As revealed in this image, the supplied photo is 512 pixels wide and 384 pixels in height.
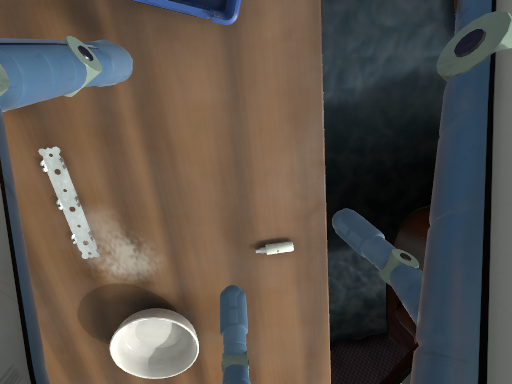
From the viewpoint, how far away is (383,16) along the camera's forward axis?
68.3 cm

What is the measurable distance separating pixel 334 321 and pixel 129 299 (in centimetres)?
81.5

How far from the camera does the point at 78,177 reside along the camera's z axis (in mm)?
293

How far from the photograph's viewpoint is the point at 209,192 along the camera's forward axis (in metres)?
0.309

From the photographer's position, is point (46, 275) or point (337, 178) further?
point (337, 178)

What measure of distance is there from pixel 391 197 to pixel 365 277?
9.72 inches

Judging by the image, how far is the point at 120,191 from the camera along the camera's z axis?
0.990ft

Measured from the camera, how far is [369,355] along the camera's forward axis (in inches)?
39.94

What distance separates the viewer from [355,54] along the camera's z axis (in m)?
0.711

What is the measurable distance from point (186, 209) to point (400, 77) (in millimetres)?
611

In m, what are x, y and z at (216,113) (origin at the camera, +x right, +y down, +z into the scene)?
(-0.031, -0.062, 0.279)

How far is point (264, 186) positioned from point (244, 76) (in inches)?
3.70

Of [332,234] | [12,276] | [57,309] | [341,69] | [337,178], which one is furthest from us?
[332,234]

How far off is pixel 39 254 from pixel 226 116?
212 millimetres

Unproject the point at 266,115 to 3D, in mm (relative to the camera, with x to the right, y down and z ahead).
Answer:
(8, -61, 283)

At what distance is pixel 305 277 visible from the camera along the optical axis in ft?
1.182

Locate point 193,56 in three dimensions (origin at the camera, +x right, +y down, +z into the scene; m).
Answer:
(-0.046, -0.099, 0.260)

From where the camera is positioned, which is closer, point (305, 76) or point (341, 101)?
point (305, 76)

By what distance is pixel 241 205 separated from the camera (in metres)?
0.318

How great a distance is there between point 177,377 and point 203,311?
0.345 feet

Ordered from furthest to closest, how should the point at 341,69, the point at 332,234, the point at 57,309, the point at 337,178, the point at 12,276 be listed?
the point at 332,234 > the point at 337,178 > the point at 341,69 > the point at 57,309 > the point at 12,276

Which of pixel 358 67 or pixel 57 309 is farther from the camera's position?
pixel 358 67

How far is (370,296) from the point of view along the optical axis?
1003 millimetres
